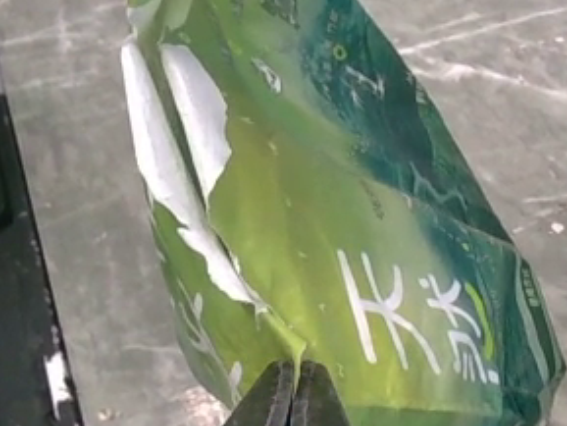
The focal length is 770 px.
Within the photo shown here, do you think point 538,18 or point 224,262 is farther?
point 538,18

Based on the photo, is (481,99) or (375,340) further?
(481,99)

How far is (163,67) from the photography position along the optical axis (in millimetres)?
163

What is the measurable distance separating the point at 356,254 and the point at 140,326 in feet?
0.845

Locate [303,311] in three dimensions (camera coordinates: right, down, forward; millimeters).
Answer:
(4, 20, 153)

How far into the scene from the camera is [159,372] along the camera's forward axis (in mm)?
390

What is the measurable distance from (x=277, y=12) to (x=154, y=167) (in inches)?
2.53

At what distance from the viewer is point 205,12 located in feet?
0.590

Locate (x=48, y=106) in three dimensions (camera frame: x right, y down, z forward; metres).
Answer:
(-0.157, -0.070, 0.533)

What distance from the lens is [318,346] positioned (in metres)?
0.153

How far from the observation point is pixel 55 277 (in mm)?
444

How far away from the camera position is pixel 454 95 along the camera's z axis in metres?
0.442

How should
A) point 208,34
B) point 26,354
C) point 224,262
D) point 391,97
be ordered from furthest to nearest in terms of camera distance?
point 26,354 > point 391,97 > point 208,34 > point 224,262

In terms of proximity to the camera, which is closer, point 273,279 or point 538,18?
point 273,279

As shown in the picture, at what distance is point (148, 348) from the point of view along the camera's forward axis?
400 mm

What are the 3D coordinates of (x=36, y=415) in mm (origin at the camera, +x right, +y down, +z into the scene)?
(-127, 104, 394)

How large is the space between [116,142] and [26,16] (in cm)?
16.9

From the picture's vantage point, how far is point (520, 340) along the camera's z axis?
0.778 feet

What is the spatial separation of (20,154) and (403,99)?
0.354m

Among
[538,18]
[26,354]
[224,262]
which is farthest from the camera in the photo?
[538,18]

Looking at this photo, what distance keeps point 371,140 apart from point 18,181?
0.346 m

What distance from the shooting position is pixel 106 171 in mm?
482

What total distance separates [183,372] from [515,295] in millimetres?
196
